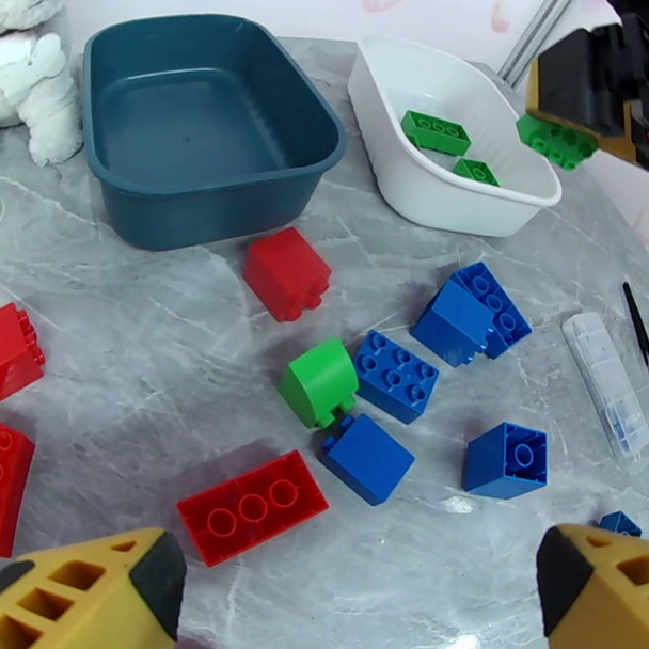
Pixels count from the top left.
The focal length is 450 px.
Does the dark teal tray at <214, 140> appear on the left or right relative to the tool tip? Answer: left
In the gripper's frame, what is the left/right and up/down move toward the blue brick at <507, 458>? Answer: right by 7.6cm, then down by 8.0cm
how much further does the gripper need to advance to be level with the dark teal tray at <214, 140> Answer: approx. 29.1cm
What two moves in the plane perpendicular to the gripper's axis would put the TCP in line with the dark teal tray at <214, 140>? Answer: left by 11.7cm, then up by 7.4cm
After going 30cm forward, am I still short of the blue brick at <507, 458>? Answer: no
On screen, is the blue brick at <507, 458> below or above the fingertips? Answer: above
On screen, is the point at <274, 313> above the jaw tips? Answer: yes
